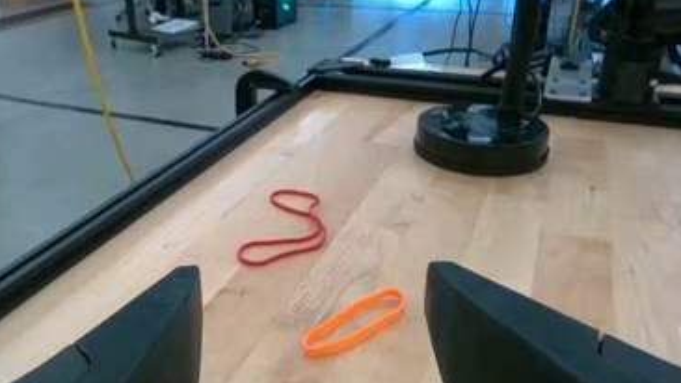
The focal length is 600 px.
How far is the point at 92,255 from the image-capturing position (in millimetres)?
427

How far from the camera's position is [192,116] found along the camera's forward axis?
3.413 metres

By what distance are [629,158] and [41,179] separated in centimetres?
259.3

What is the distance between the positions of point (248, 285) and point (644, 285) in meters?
0.258

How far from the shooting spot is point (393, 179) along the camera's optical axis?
0.562m

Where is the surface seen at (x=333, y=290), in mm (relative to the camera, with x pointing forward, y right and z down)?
(402, -6, 65)

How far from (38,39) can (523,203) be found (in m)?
5.475

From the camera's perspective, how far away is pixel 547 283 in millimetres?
421

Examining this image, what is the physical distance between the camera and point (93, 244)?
43.3 centimetres

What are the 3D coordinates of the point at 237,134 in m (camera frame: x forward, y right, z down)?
(0.631, -0.111, -0.060)

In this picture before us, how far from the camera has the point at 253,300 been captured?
0.389 metres

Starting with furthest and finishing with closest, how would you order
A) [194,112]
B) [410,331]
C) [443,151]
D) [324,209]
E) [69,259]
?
[194,112] → [443,151] → [324,209] → [69,259] → [410,331]

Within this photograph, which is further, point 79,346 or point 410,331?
point 410,331

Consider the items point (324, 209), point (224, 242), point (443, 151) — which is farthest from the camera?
point (443, 151)

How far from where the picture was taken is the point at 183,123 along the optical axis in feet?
10.861

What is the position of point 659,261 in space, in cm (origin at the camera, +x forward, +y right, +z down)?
(45.2, 21.8, 4.8)

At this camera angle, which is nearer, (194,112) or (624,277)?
(624,277)

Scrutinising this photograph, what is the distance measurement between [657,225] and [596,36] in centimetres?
30.1

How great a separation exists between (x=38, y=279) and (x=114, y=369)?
0.368 meters

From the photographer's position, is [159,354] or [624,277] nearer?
[159,354]

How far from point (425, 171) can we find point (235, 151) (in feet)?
0.625

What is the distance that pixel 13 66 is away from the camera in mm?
4350

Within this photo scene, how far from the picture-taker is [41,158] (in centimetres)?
281.3
